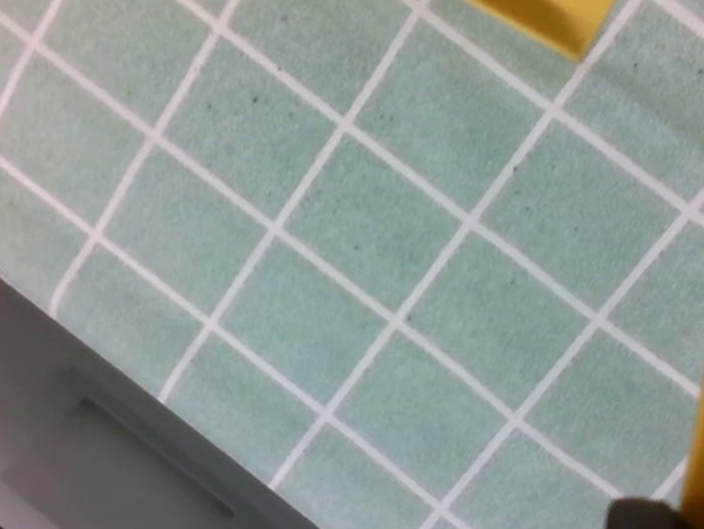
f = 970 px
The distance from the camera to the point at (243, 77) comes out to 11.4 inches.
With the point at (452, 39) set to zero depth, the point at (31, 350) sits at 9.3 inches.
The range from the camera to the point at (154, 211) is 12.0 inches.
